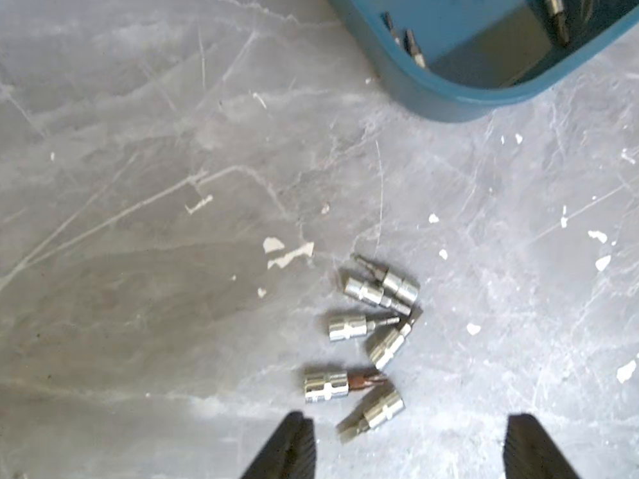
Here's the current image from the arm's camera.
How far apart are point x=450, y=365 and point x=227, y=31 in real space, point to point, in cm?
19.7cm
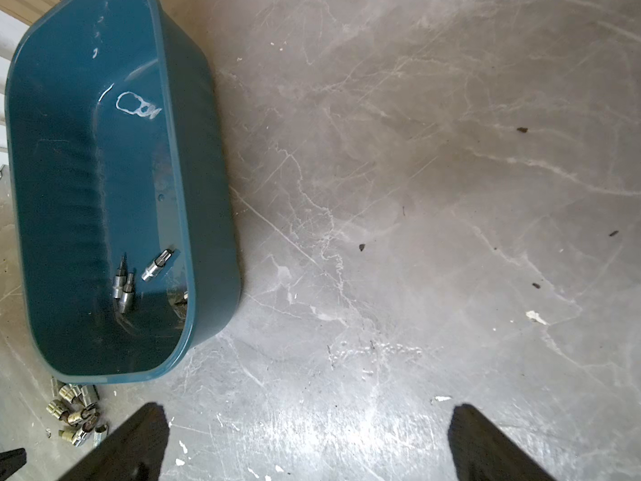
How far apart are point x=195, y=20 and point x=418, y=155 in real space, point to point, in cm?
21.4cm
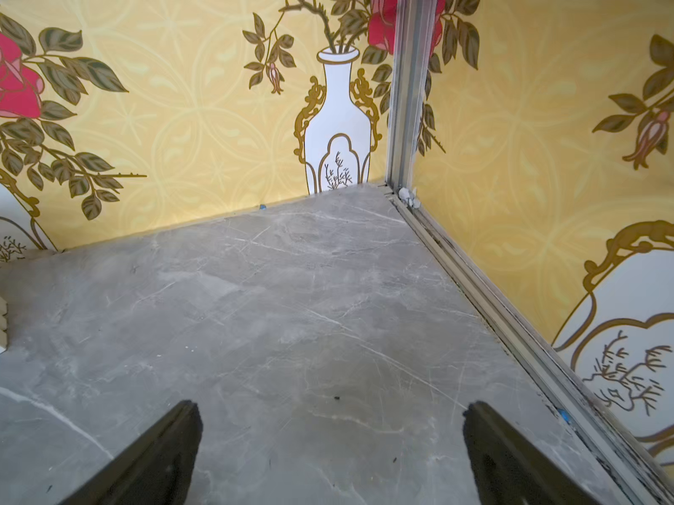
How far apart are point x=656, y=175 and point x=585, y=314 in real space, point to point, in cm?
13.8cm
